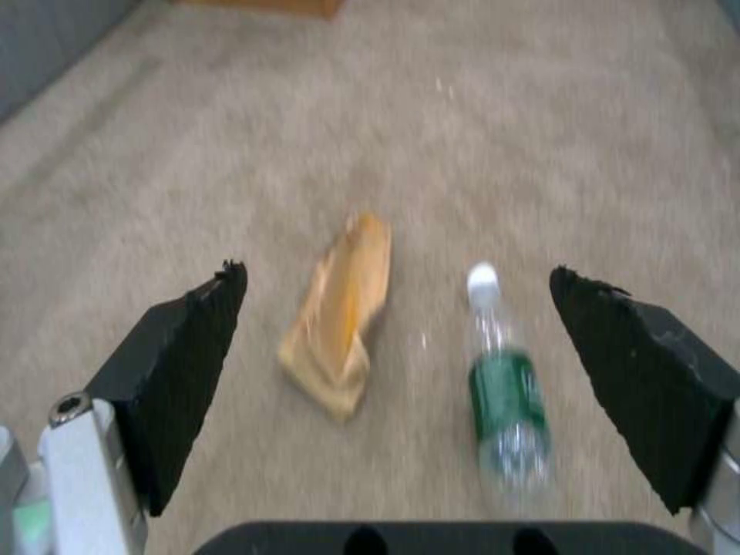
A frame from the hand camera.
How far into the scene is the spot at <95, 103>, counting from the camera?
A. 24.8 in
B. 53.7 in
A
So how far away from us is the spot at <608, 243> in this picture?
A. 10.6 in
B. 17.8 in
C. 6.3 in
B
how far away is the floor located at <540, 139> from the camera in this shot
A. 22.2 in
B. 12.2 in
A
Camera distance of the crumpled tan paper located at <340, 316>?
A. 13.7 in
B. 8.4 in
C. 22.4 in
A
